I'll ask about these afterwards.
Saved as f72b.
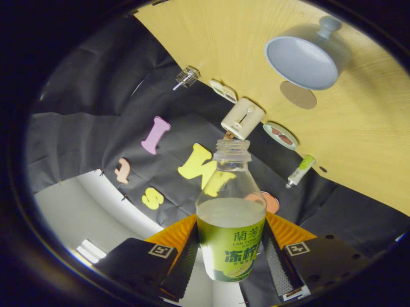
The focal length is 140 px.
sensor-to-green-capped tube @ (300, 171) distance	517 millimetres
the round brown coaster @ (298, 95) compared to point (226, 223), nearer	point (226, 223)
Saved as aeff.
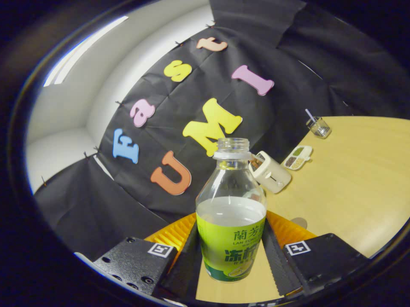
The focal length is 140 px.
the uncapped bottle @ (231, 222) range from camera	85 millimetres
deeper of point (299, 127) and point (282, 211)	point (299, 127)
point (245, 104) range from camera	784 millimetres
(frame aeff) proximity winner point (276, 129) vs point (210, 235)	point (210, 235)
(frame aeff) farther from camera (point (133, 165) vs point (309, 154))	point (133, 165)
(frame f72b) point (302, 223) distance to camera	690 millimetres
